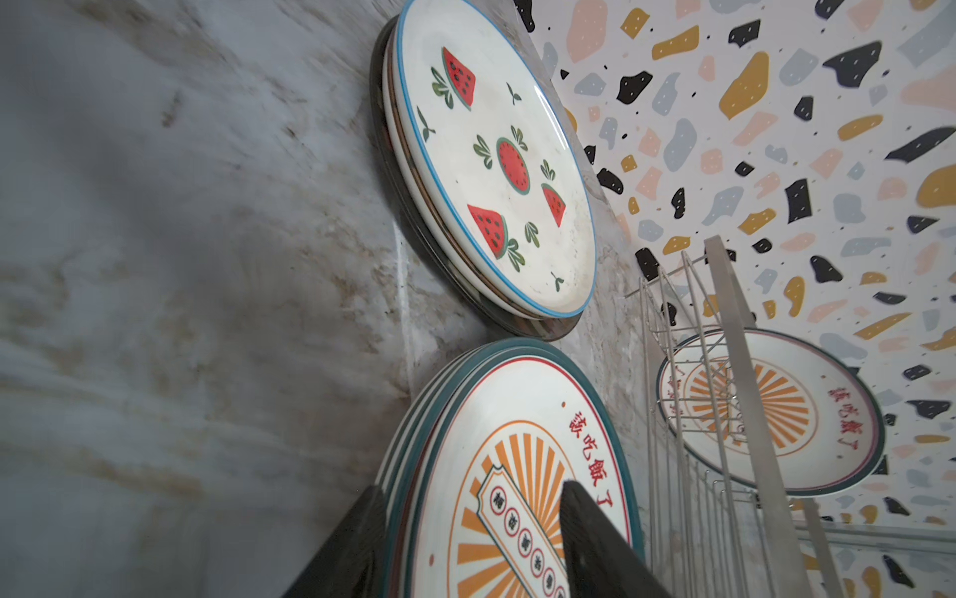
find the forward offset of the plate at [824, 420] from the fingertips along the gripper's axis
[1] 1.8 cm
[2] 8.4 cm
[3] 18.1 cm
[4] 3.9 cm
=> 3
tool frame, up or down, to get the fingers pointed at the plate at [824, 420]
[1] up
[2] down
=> 2
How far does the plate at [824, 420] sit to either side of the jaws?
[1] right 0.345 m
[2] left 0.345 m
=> 1
